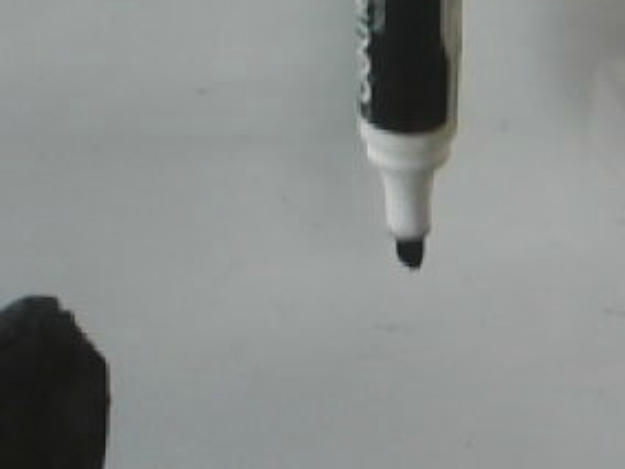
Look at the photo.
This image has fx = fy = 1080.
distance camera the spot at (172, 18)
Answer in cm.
18.2
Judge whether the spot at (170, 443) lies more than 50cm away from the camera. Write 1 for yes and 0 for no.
0
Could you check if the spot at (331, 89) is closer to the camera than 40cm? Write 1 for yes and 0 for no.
1
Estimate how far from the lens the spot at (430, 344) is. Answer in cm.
22.7
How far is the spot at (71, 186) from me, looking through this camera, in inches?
8.2
